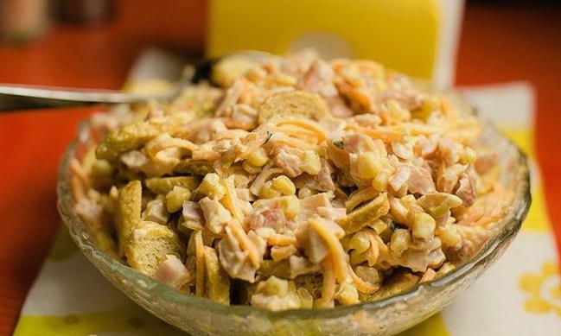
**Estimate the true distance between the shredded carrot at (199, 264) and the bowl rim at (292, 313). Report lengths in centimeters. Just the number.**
4

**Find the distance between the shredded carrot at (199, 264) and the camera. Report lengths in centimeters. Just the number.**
41

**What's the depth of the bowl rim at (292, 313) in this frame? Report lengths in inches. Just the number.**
16

